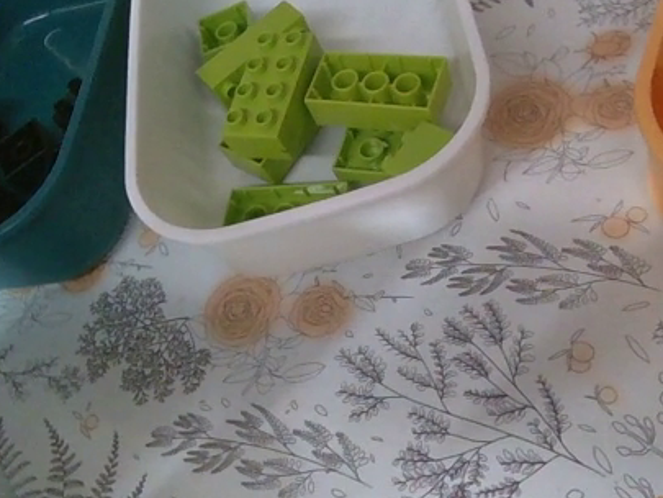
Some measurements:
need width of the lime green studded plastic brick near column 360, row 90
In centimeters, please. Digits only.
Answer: 3.7
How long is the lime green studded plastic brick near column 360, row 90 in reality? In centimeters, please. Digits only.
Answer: 6.6
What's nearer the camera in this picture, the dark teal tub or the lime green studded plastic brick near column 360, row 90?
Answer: lime green studded plastic brick
